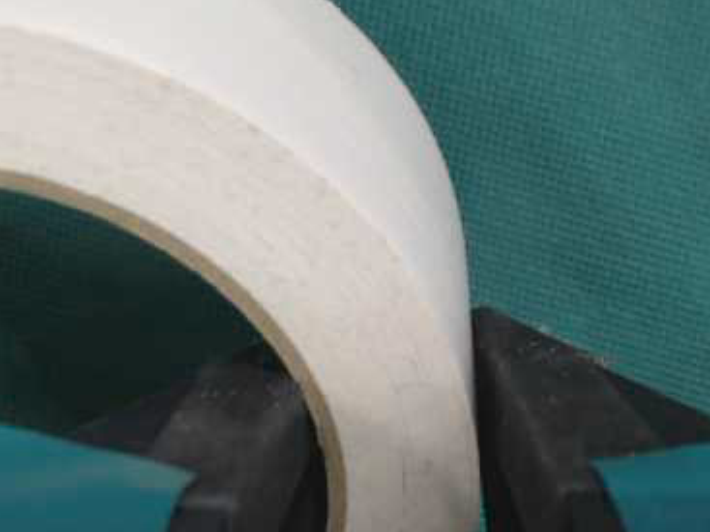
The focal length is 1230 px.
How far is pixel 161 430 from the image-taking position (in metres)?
0.104

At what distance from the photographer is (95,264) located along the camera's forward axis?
0.181 metres

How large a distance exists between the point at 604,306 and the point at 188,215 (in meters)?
0.097

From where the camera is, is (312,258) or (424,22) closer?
(312,258)

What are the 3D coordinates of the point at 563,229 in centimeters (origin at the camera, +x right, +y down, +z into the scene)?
(3.2, -0.6, 18.9)

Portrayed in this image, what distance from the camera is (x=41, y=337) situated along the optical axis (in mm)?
183

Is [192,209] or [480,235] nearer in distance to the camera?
[192,209]

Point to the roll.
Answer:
(155, 70)

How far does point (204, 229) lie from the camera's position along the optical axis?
11.1 cm

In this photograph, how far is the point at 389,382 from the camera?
120mm

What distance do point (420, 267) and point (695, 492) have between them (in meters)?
0.038

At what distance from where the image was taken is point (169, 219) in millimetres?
111

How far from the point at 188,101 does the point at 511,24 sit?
3.58 inches

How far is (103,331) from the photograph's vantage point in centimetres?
18.3

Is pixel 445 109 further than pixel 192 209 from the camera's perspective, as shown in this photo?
Yes

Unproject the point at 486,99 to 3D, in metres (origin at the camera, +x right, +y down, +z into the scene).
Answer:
(0.020, -0.025, 0.186)

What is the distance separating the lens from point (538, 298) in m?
0.190
